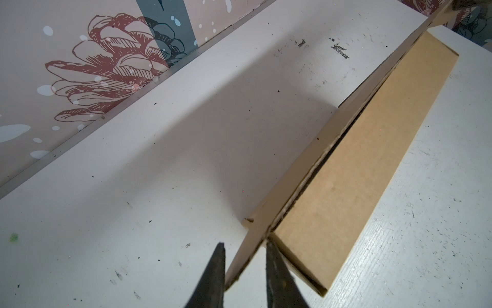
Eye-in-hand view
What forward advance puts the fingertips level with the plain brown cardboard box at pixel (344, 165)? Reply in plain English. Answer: 53 millimetres more.
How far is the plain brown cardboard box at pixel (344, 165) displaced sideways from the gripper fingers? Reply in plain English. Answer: 79 millimetres right, roughly.
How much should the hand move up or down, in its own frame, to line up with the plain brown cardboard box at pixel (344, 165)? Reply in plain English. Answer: 18 millimetres up in the tool frame.
